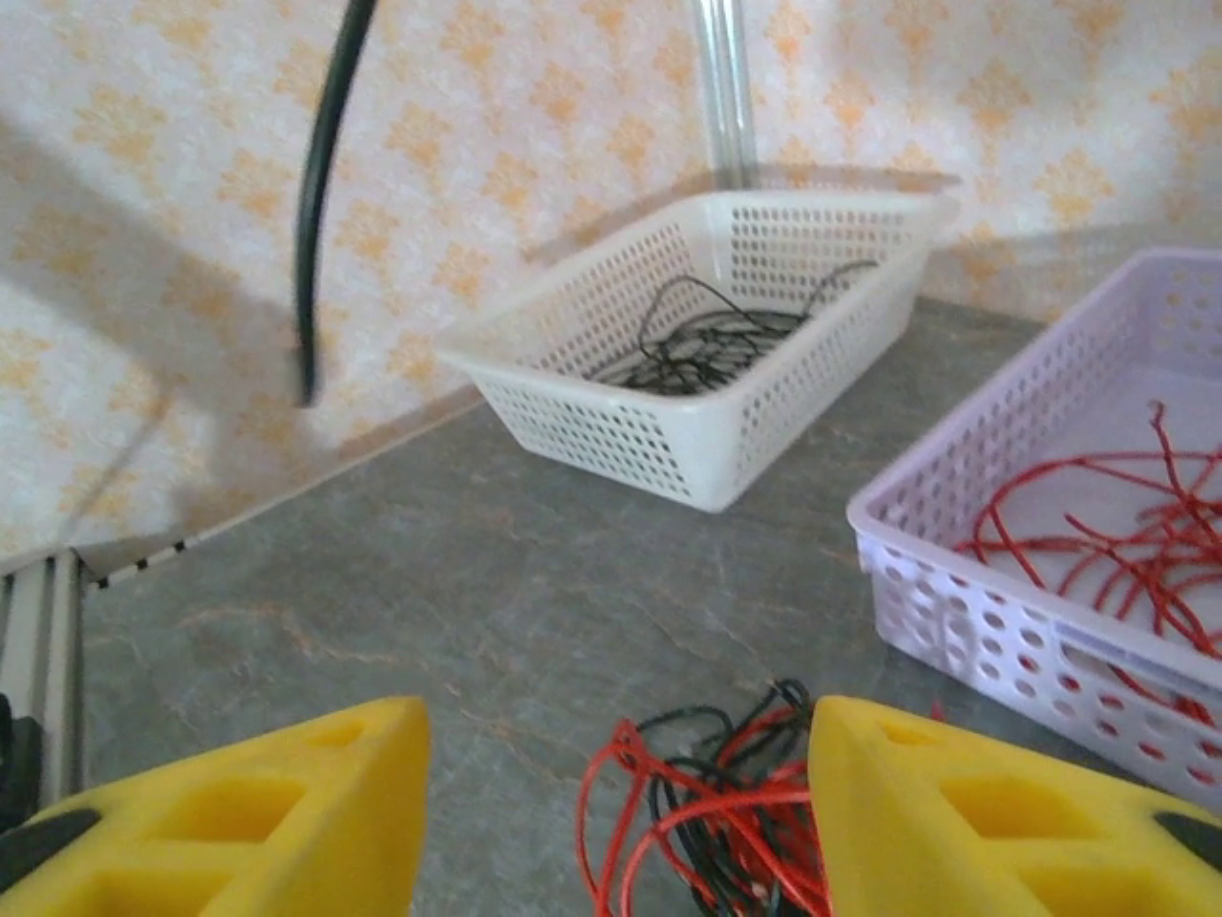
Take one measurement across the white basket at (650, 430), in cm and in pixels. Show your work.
Actual size ≈ 36.6 cm
Edge pixels: (533, 452), (952, 200)
Size in the image = sqrt((952 - 533)^2 + (452 - 200)^2) = 489 px
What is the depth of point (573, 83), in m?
0.70
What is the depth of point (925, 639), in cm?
33.2
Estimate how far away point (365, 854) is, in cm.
7.2
